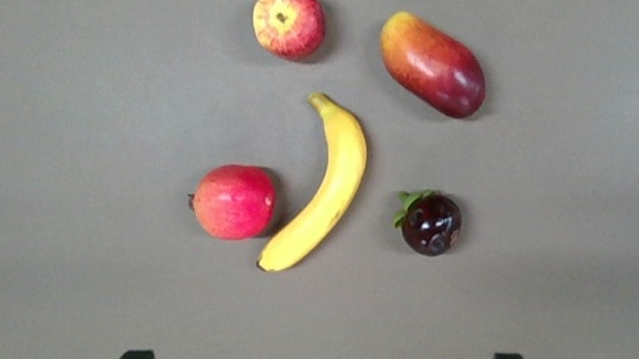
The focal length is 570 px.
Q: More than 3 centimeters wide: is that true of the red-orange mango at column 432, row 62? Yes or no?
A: yes
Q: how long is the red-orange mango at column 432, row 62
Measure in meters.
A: 0.116 meters
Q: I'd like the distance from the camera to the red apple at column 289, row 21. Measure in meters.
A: 0.536 meters
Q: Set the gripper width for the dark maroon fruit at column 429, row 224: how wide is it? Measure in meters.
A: 0.064 meters
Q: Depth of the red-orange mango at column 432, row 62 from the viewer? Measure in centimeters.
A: 52.7 centimeters
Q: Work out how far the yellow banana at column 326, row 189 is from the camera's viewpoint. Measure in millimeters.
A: 566 millimeters
